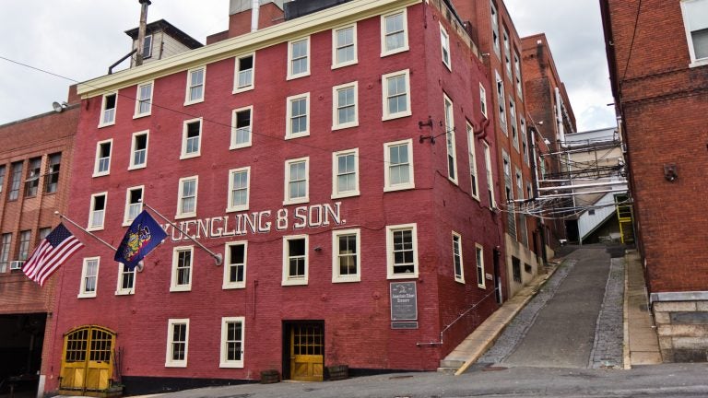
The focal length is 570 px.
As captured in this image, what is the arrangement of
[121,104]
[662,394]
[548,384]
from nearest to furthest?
[662,394], [548,384], [121,104]

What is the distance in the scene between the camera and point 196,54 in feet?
88.1

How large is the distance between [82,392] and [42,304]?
18.2 feet

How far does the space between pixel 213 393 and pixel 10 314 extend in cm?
1665

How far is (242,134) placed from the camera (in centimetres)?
2481

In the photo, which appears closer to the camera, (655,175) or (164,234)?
(655,175)

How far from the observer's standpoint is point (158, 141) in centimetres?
2689

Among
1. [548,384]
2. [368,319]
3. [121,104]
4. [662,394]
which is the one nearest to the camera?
[662,394]

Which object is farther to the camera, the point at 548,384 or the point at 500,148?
the point at 500,148

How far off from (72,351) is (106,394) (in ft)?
12.9

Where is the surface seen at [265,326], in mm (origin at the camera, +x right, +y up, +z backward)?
(-3395, -4873, -21656)

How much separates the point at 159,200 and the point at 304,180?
770cm

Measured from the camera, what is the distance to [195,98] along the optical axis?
1051 inches

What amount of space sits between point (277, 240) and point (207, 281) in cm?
362

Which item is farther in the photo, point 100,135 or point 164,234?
point 100,135

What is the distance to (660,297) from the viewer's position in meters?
15.3

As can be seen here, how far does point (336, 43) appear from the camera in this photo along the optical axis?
2375 centimetres

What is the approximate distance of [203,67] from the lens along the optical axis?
2692cm

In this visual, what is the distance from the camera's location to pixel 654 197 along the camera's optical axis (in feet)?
52.5

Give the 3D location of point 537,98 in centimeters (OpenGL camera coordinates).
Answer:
(1570, 862, -4844)

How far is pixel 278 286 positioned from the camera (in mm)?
21859

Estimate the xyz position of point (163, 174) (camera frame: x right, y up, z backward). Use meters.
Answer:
(-8.78, 1.13, -26.19)

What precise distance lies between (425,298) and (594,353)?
545cm
